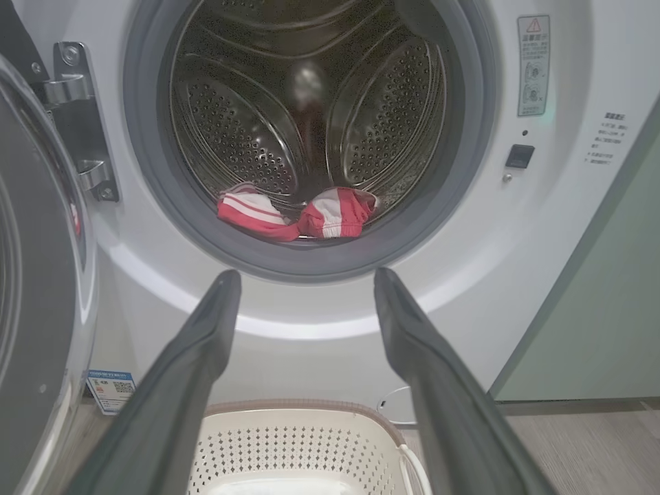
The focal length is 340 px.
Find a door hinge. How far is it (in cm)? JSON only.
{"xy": [76, 123], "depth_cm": 30.0}
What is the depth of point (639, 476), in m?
0.57
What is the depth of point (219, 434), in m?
0.47
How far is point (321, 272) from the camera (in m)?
0.41
